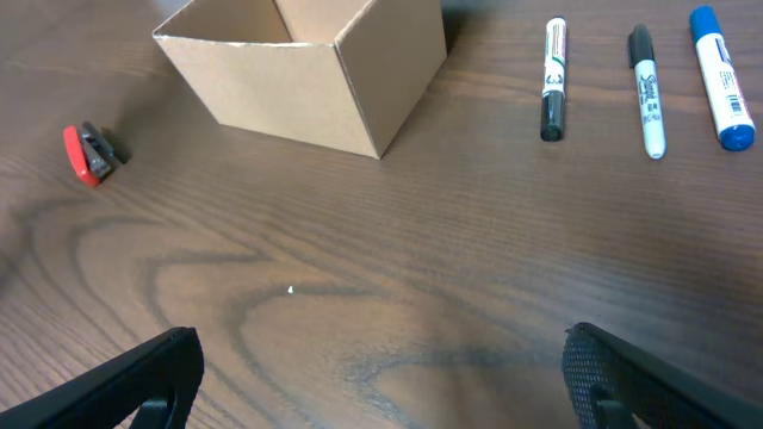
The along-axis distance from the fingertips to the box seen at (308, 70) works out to 192 millimetres.
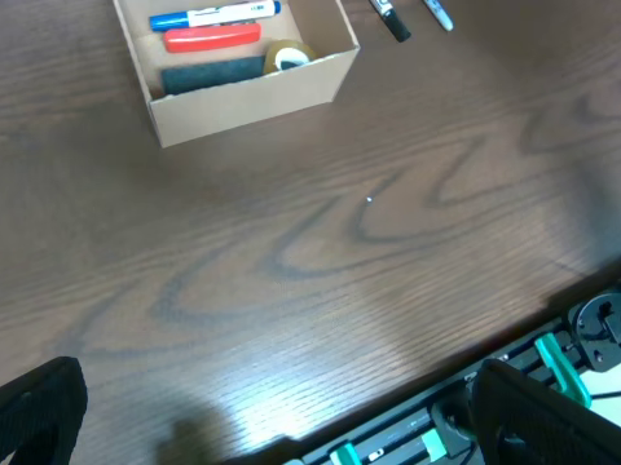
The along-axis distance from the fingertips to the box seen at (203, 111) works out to 316 millimetres.
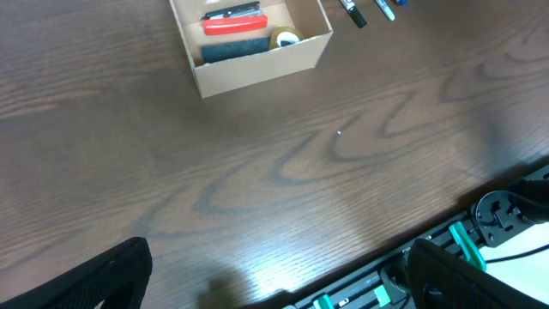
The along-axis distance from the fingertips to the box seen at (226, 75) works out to 318 millimetres.
